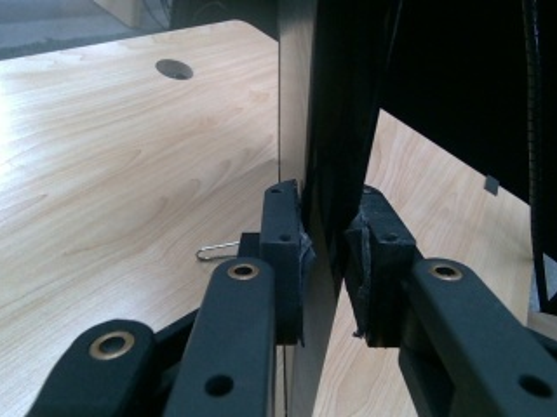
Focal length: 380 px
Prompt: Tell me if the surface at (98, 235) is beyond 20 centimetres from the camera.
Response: Yes.

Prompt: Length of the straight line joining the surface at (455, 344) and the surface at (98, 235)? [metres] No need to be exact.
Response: 0.29 metres.

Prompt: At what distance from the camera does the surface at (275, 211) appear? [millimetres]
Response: 95 millimetres.

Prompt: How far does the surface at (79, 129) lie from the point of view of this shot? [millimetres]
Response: 369 millimetres.

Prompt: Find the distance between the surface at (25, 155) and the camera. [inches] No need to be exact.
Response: 13 inches.

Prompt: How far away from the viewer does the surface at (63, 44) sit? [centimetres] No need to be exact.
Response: 158 centimetres.

